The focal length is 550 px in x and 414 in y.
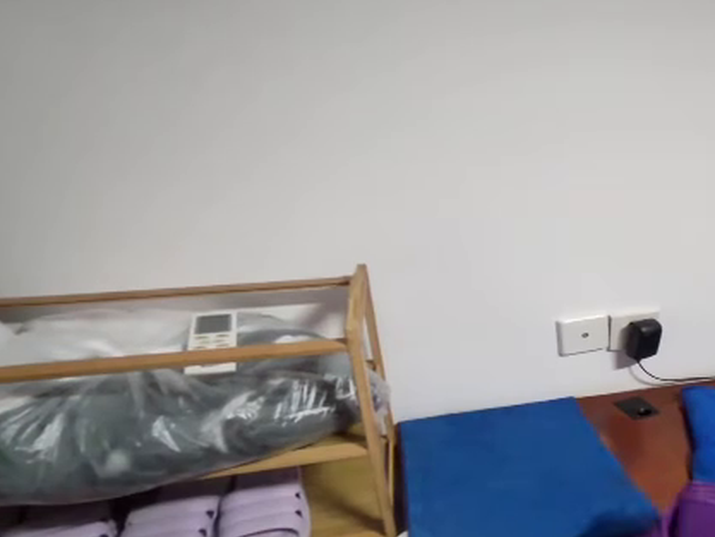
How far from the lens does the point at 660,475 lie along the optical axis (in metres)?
0.634

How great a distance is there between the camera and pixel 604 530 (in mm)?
551

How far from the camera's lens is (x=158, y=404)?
0.602 metres

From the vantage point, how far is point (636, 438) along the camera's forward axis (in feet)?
2.414

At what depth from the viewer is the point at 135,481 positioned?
596mm

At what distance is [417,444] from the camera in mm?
805

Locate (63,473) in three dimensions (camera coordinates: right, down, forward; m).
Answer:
(-0.240, 0.240, 0.593)

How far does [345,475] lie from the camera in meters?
0.797

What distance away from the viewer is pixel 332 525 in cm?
71.7

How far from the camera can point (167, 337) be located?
69.9cm
